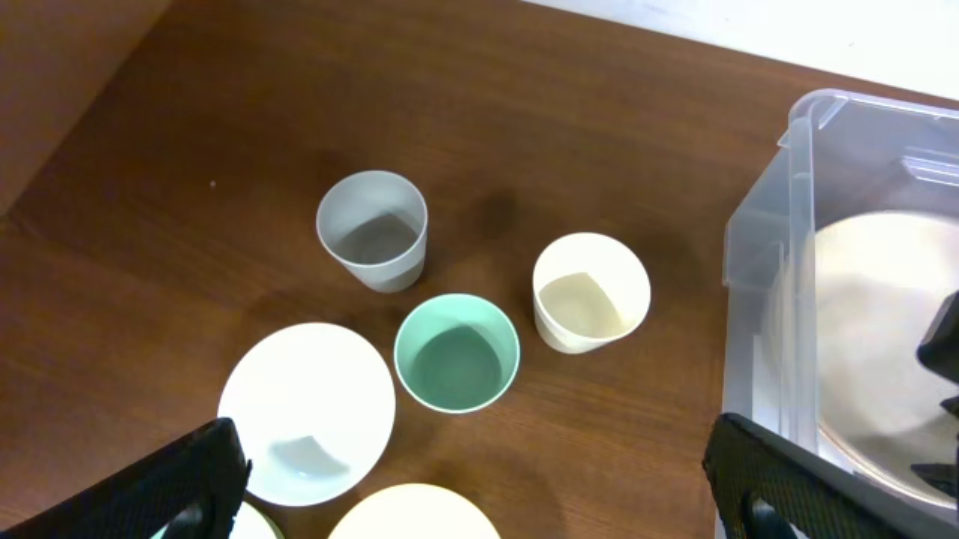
Q1. How far do the fingertips need to slide left or right to match up with the white bowl seen at (307, 402)? Answer in cm. Tell me briefly.
A1. 13.4 centimetres left to line up with the white bowl seen at (307, 402).

Q2. How far sideways must you move the gripper to be aligned with the green cup seen at (457, 339)? Answer in cm. Tell me briefly.
A2. Should be 1.8 centimetres left.

Q3. Looking at this frame, how far are the fingertips from the container seen at (866, 157)? Answer in cm. Tell me briefly.
A3. approx 38.6 centimetres

Q4. What forward advance puts the fingertips level with the white bowl seen at (307, 402)? Answer in cm. Tell me briefly.
A4. The white bowl seen at (307, 402): 22.1 centimetres.

